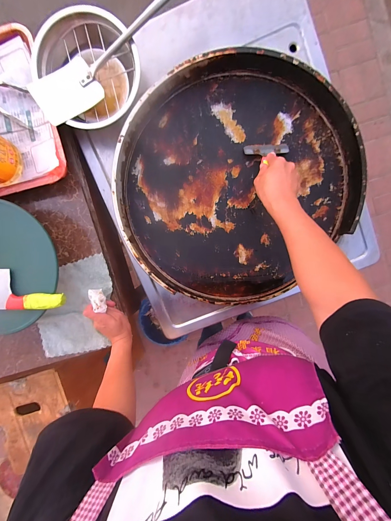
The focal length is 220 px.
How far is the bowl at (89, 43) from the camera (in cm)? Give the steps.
Endpoints: (85, 4), (85, 129)
Real span ~ 28.7 cm
Span in pixels = 129 - 4 = 125 px
Distance = focal length * real span / span in pixels = 220 * 28.7 / 125 = 50.5 cm
